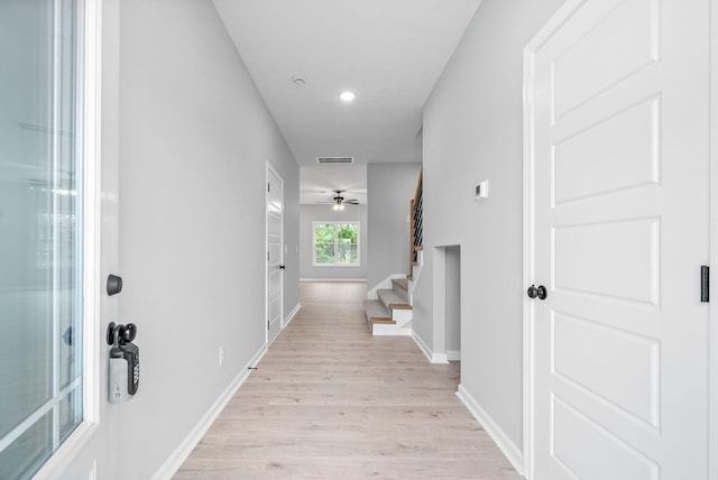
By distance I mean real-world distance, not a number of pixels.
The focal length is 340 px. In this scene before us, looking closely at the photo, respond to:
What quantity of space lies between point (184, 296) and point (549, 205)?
6.06 ft

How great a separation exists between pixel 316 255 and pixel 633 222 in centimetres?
1116

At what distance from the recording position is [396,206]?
646 centimetres

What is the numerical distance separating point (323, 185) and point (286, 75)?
215 inches

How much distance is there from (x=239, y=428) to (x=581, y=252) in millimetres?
2070

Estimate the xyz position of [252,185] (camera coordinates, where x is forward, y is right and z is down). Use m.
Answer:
(3.20, -0.98, -0.50)

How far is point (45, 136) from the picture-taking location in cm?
80

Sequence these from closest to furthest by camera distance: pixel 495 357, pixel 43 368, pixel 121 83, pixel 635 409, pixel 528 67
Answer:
pixel 43 368 → pixel 635 409 → pixel 121 83 → pixel 528 67 → pixel 495 357

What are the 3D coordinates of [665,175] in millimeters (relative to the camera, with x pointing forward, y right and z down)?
(976, 868, -182)

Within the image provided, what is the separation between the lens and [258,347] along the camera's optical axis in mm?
3416

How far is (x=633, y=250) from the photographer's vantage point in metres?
1.08

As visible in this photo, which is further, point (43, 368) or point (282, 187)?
point (282, 187)

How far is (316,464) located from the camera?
176cm

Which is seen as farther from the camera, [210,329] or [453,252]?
[453,252]

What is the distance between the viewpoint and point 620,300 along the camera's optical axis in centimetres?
114

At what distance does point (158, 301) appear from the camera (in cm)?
158

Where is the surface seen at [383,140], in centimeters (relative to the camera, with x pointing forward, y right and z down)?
(499, 35, -144)

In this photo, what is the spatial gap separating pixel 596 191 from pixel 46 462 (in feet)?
5.65

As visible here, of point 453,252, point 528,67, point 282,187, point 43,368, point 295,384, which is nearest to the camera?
point 43,368

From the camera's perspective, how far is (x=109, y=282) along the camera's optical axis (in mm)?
891

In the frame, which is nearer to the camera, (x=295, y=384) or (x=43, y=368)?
(x=43, y=368)

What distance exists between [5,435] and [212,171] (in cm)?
176

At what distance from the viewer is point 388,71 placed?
120 inches
